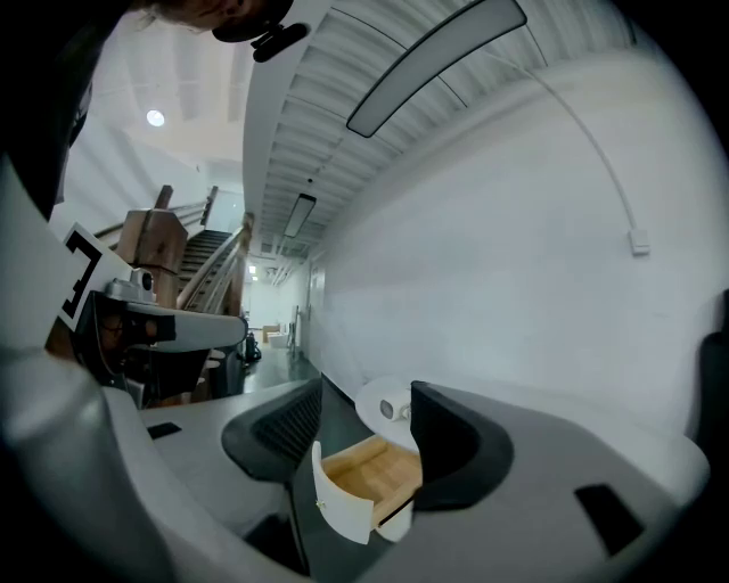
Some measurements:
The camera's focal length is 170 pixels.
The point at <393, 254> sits 143 centimetres from the camera.
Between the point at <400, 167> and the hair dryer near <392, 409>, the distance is 192 centimetres.
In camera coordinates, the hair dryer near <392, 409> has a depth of 43 centimetres.
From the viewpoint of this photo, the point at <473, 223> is 84 centimetres away.
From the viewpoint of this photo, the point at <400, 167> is 146 centimetres away.
